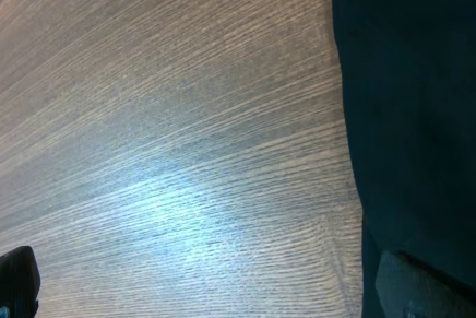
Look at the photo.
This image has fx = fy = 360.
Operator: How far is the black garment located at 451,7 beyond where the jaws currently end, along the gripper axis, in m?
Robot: Still 0.086 m.
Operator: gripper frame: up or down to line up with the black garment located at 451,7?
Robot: It's up in the gripper's frame.
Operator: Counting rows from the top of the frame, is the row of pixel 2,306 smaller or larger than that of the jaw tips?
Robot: The row number is larger for pixel 2,306.
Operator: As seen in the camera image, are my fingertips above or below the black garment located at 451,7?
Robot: In the camera image, the fingertips are below the black garment located at 451,7.
